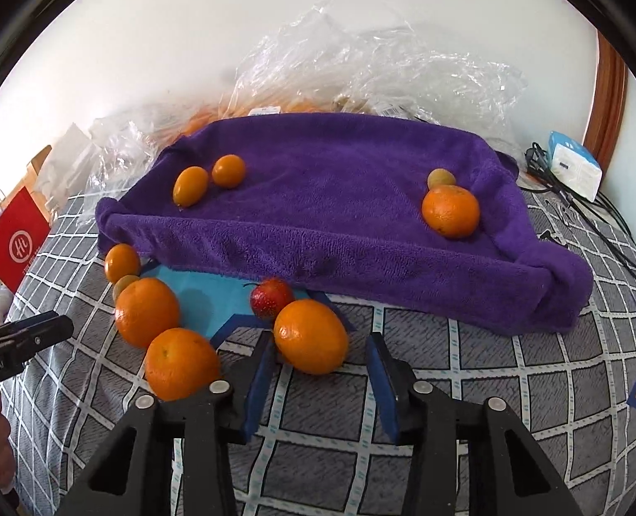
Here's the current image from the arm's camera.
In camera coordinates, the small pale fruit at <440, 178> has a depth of 182 mm.
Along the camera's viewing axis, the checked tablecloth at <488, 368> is 102 mm out.
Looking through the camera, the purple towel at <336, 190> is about 203 mm away.
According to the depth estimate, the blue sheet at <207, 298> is 148 mm from the camera.
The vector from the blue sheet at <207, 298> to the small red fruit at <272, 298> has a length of 52 mm.
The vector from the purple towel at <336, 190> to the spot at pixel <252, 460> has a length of 191 mm.
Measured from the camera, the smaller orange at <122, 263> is 146 mm away.
